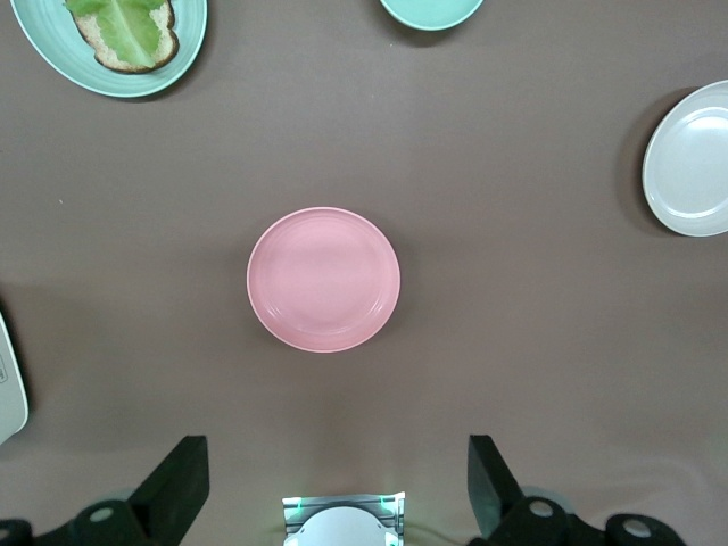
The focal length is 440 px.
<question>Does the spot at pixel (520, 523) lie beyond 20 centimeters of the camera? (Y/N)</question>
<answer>N.</answer>
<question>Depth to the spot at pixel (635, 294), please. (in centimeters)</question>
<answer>63.7 centimeters or so.</answer>
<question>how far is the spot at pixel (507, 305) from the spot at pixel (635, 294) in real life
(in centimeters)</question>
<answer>Looks like 19.1 centimeters.</answer>
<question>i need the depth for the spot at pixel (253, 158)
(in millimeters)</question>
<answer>Somewhere near 545 millimeters.</answer>
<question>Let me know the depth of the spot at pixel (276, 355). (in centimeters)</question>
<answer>It's roughly 62.5 centimeters from the lens.</answer>
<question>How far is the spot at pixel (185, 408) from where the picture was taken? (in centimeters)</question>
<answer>Estimated at 63.7 centimeters.</answer>
